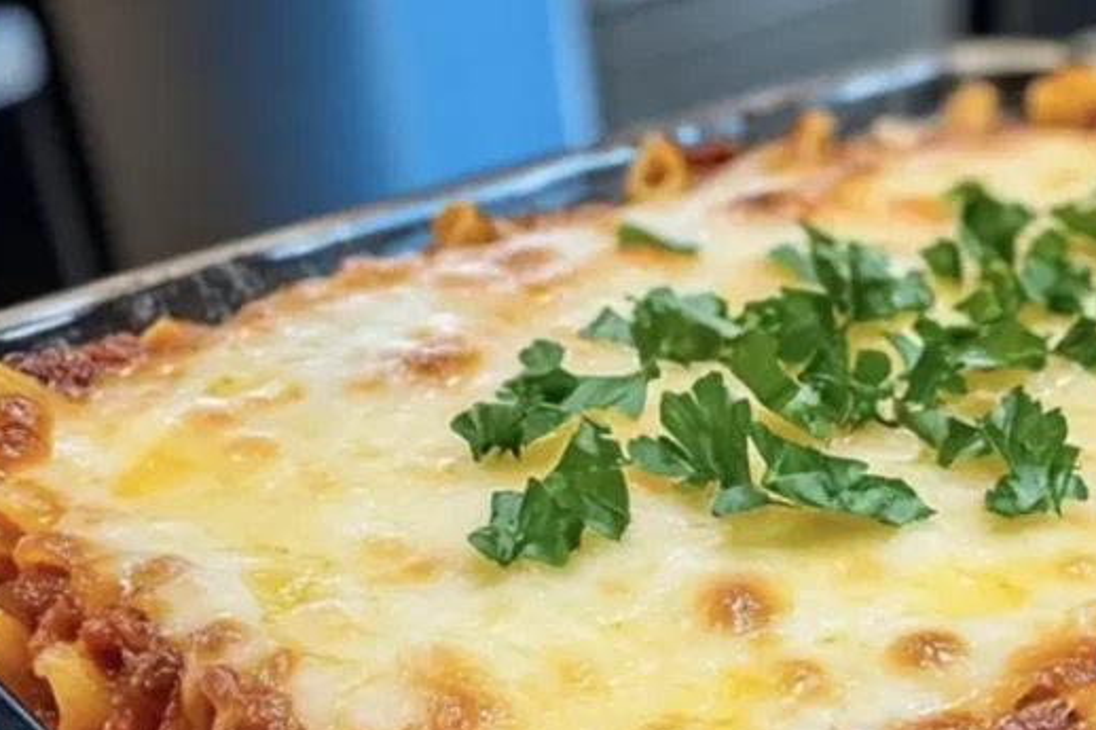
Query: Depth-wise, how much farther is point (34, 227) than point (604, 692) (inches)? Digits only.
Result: 15.6
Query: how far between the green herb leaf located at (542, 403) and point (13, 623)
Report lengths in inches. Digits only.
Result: 3.6
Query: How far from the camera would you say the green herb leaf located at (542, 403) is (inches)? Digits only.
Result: 19.2
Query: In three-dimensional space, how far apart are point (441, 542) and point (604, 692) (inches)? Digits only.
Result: 1.7
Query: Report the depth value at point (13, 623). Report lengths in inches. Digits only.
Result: 17.9
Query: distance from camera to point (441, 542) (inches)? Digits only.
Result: 17.9
